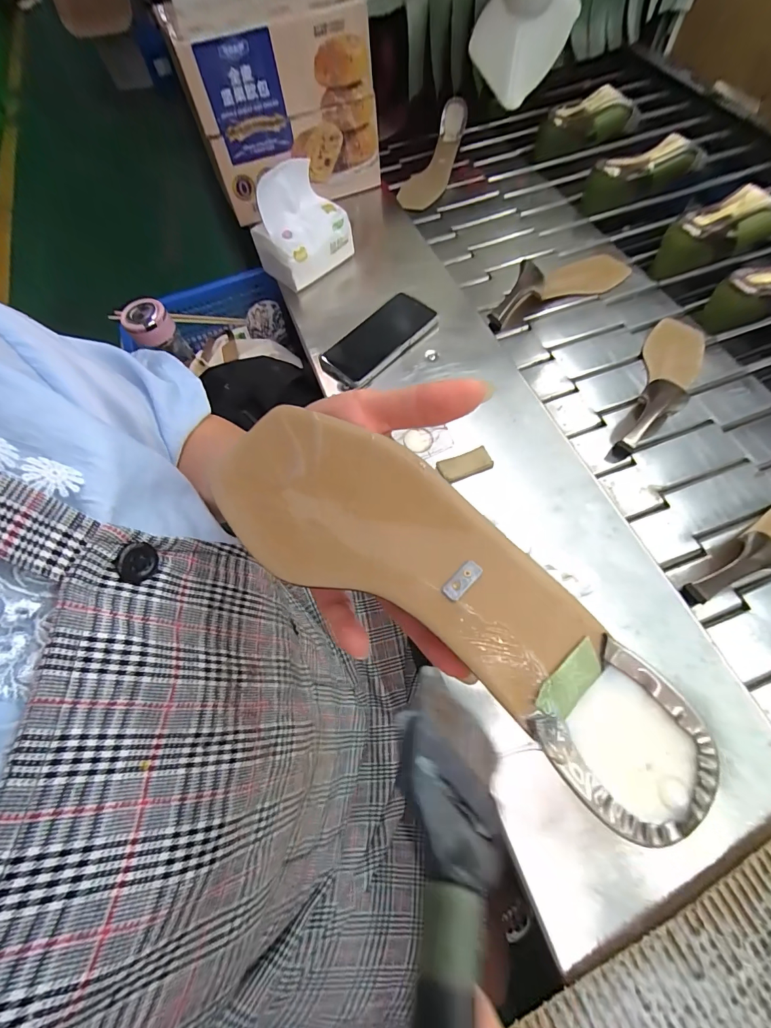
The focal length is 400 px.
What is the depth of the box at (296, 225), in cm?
58.4
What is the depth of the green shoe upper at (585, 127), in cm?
81.1
